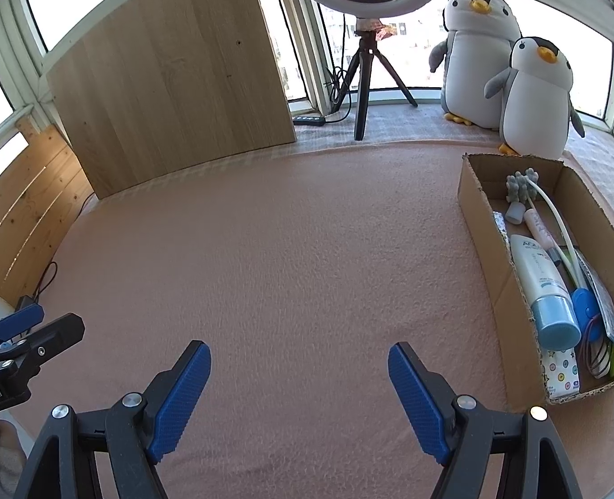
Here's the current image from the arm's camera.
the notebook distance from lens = No notebook in view
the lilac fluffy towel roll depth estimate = Can't see any lilac fluffy towel roll
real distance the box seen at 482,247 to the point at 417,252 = 3 in
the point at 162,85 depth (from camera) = 16 in
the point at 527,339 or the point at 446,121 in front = The point at 527,339
